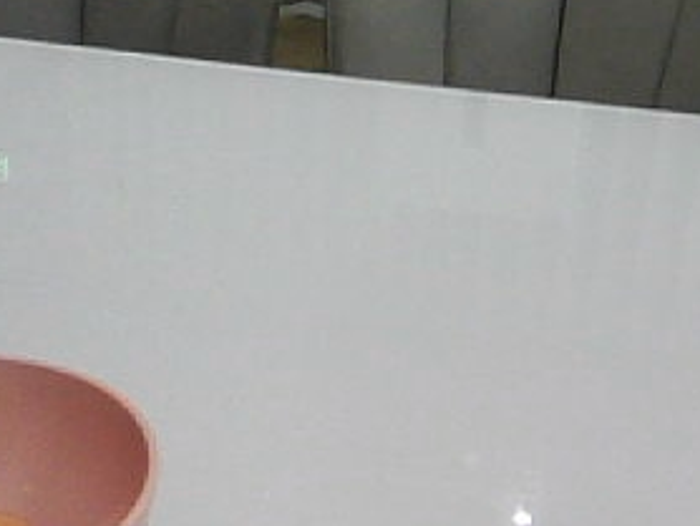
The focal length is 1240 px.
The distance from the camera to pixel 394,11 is 127.6 cm.
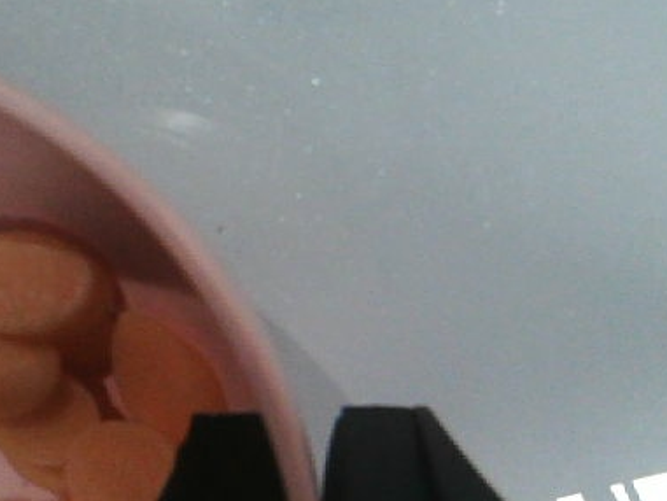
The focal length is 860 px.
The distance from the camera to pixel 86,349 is 14.2 cm.
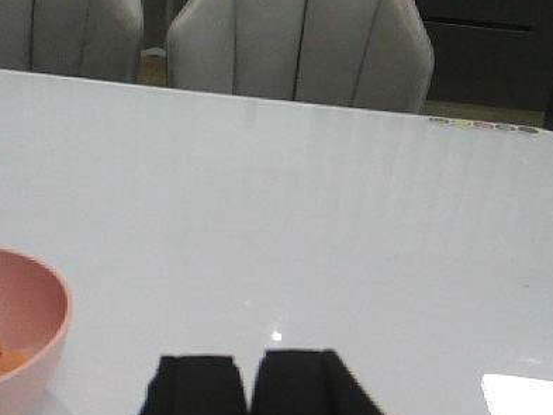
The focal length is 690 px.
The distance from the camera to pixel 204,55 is 126.4 cm.
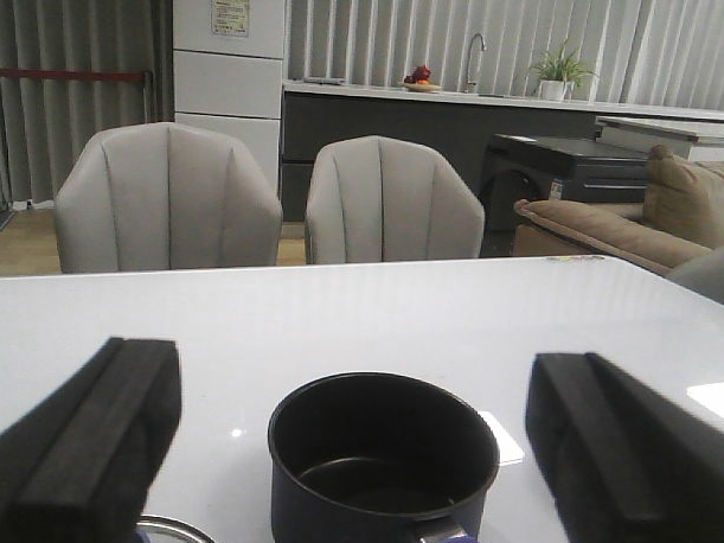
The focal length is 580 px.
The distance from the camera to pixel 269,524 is 45.7 cm.
